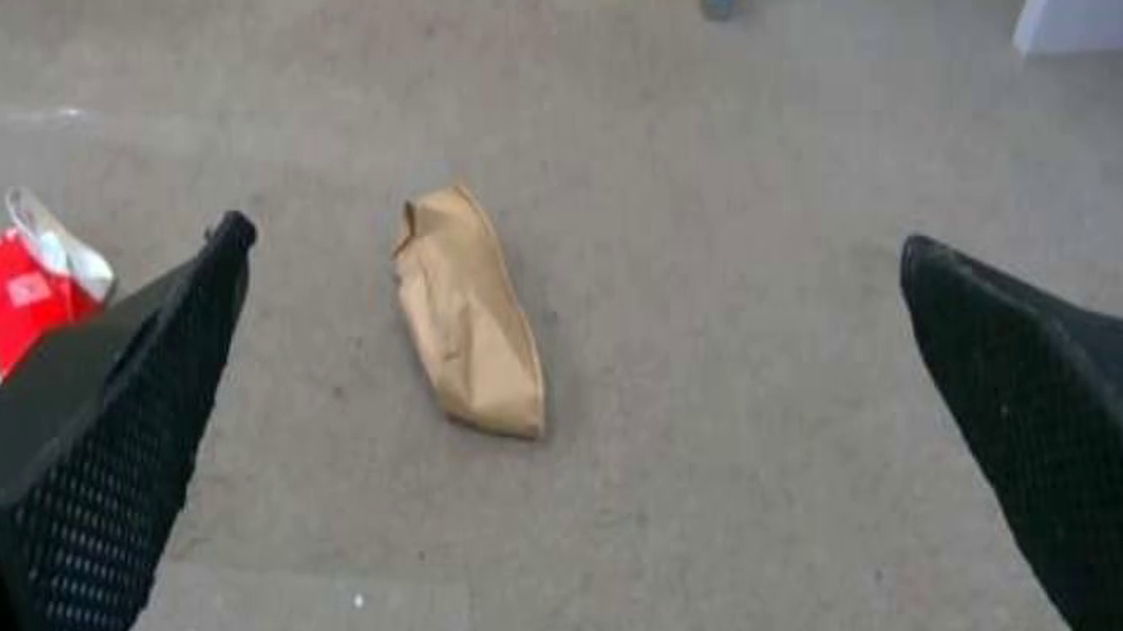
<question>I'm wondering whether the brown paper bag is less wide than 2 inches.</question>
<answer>no</answer>
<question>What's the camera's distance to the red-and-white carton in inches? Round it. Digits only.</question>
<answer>23</answer>
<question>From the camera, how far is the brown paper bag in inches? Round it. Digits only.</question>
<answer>22</answer>
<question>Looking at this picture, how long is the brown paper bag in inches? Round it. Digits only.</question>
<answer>7</answer>
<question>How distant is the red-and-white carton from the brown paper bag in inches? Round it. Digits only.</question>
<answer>14</answer>
